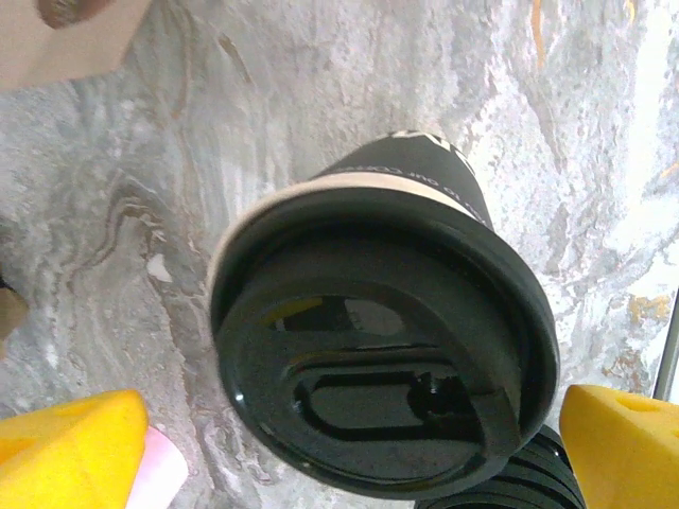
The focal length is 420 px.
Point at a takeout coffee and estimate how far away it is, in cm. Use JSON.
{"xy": [382, 350], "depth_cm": 8.6}
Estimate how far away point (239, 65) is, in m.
0.196
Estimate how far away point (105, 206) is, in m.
0.262
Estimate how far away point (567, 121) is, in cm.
17.1
